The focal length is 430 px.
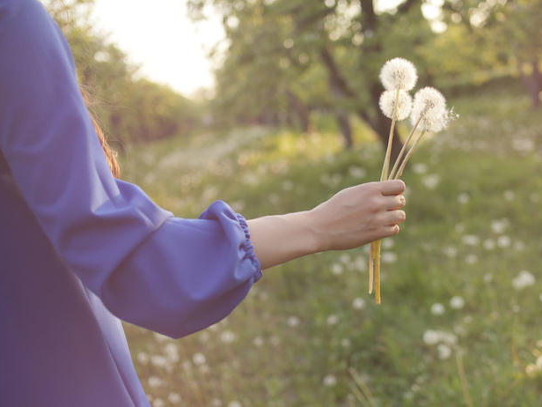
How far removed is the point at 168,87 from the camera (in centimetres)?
2841

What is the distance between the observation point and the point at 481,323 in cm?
291

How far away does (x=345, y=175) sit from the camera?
6.79m

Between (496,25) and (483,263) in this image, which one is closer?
(483,263)

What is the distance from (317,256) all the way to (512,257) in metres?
1.88

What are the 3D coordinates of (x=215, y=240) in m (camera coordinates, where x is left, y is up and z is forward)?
(0.10, -0.07, 0.81)

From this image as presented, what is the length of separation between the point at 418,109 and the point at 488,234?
4.00 m

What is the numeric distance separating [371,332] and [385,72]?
238cm

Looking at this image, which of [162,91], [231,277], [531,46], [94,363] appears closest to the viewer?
[231,277]

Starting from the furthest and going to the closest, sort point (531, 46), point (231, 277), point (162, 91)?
point (162, 91), point (531, 46), point (231, 277)

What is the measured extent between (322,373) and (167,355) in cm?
131

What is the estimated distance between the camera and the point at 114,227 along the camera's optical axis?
28.4 inches

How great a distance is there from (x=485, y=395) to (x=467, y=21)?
4.58 metres

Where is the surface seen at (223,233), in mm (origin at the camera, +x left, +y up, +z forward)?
(90, -58, 823)

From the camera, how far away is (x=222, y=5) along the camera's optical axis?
6.34 metres

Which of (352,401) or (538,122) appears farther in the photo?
(538,122)

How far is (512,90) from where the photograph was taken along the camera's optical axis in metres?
20.5

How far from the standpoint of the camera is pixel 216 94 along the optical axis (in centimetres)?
2226

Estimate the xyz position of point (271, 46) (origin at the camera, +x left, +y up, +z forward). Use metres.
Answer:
(-0.01, 2.43, 6.67)

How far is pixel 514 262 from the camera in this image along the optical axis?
383 centimetres

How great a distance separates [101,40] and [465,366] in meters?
6.45

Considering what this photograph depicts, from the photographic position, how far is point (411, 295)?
349cm
